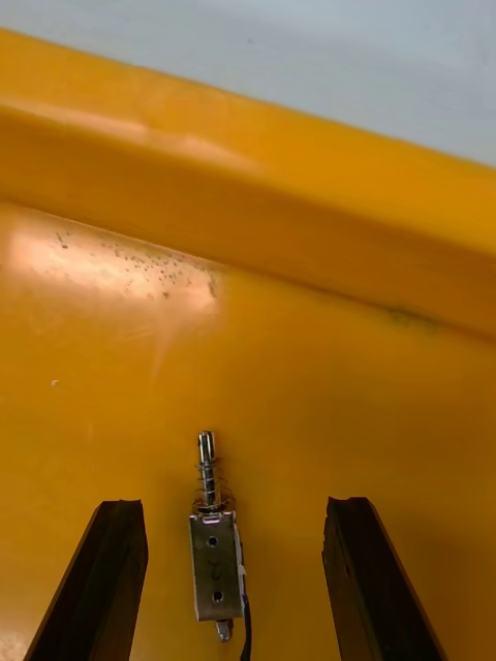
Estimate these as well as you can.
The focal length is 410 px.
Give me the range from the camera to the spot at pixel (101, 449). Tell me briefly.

The spot at pixel (101, 449) sits about 13.5cm away.

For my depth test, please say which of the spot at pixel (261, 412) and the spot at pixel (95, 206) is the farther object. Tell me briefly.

The spot at pixel (261, 412) is the farther one.

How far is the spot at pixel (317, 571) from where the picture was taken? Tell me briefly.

Approximately 13.2cm.

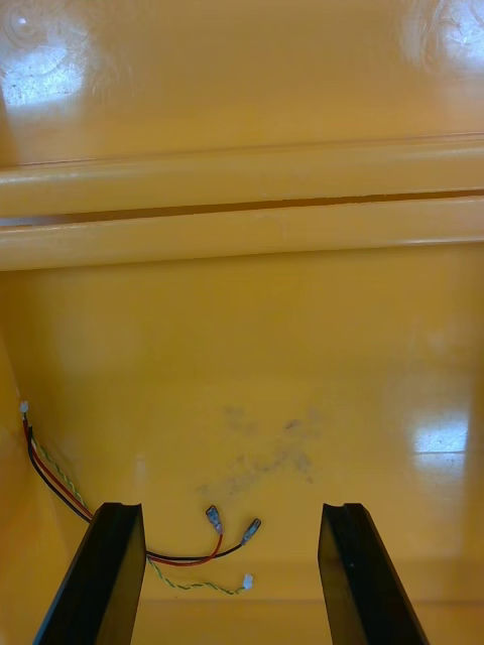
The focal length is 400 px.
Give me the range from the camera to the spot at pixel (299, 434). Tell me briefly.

The spot at pixel (299, 434) sits about 23.8cm away.

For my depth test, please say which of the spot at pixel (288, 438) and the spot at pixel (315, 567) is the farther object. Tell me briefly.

The spot at pixel (315, 567) is the farther one.

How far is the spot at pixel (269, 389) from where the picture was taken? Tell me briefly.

Approximately 22.8cm.

